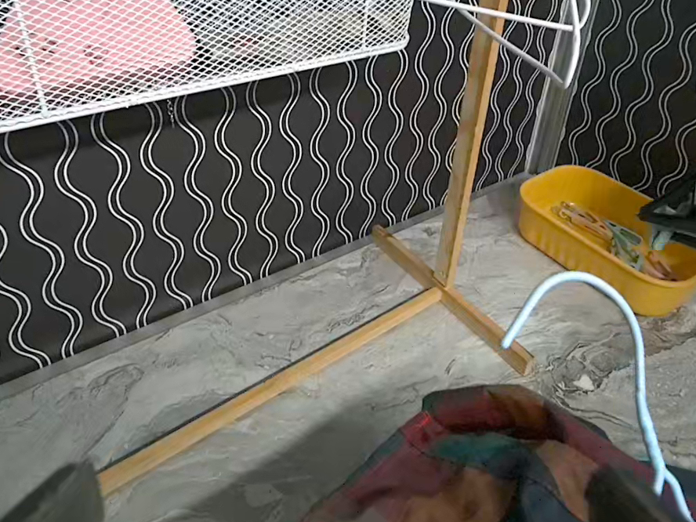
Depth reading at the surface at column 172, row 109? Round it.
0.53 m.
In this image, which is closer: the surface at column 253, row 264 or the surface at column 78, row 492?
The surface at column 78, row 492.
depth from camera for the surface at column 597, row 317
Round it.
0.66 m.
distance from camera to the surface at column 400, row 509? Round it.
0.31 m.
what's the real distance the surface at column 597, row 317 to the surface at column 17, row 430
Round it.
0.65 m.
Looking at this photo, what's the depth of the surface at column 175, row 136? Round it.
0.54 m.
